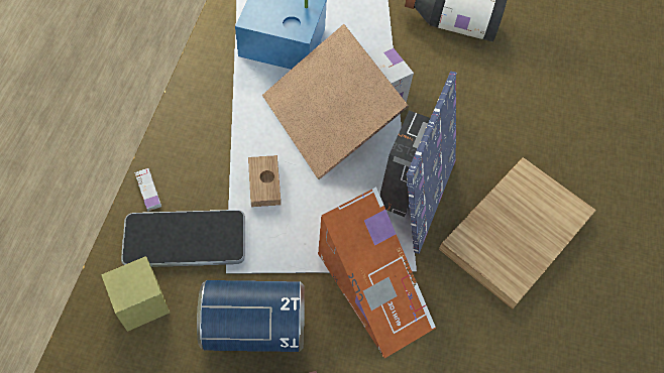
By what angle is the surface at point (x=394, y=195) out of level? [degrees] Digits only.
90

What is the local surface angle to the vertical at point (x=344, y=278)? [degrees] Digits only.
1

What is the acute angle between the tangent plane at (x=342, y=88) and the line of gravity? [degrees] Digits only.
59

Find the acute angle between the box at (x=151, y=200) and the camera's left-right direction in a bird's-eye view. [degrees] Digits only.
67

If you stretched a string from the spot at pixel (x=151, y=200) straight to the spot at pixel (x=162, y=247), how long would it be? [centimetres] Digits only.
6.7

